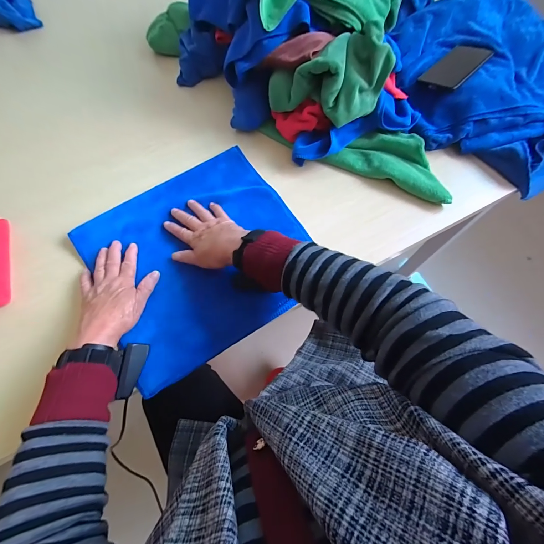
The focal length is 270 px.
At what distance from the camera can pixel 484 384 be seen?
177mm

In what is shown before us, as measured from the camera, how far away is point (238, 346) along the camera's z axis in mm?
1175

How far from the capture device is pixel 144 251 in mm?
457

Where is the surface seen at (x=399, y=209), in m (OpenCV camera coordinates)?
(0.226, -0.111, 0.482)

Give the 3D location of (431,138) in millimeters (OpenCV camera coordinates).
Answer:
(307, -258, 524)

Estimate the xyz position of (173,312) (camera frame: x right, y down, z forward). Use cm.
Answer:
(-15.0, 6.1, 42.0)

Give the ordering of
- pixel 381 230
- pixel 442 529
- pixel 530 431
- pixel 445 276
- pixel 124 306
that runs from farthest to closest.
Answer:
pixel 445 276
pixel 381 230
pixel 124 306
pixel 530 431
pixel 442 529

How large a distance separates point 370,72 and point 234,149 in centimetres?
26.5

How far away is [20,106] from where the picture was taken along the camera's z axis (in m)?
0.862

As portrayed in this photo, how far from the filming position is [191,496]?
0.703 ft

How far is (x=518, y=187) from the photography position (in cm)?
50.8

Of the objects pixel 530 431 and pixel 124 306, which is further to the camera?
pixel 124 306

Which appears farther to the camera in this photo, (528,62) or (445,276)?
(445,276)

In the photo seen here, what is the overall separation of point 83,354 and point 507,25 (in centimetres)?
105.0

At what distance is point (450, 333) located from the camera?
209 mm

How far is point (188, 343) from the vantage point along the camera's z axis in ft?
1.345

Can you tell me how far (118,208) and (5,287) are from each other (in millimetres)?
212

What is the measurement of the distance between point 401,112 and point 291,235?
31.3 cm

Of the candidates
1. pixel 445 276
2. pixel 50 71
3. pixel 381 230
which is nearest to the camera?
pixel 381 230

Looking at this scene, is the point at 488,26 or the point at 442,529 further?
the point at 488,26

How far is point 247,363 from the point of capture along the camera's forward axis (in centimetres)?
116.8

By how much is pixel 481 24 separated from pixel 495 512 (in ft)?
2.927

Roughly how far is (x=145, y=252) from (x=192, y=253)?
0.090 m
